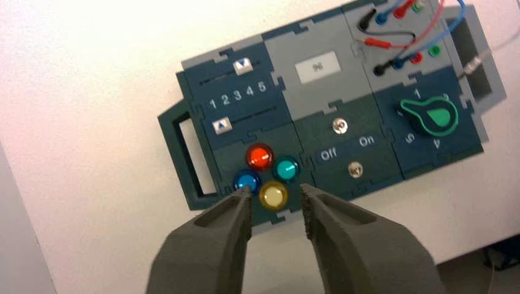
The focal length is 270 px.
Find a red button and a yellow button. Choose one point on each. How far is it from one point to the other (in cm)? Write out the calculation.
Red button: at (259, 154), depth ≈ 30.0 cm
Yellow button: at (273, 195), depth ≈ 30.0 cm
Gap across the image ≈ 4.9 cm
Depth gap = 30.0 − 30.0 = 0.0 cm
Total distance = √(gap across the image² + depth gap²) = √(4.9² + 0.0²) = 4.9 cm
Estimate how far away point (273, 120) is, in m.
0.309
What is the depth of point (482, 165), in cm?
39.5
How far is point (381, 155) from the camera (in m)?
0.308
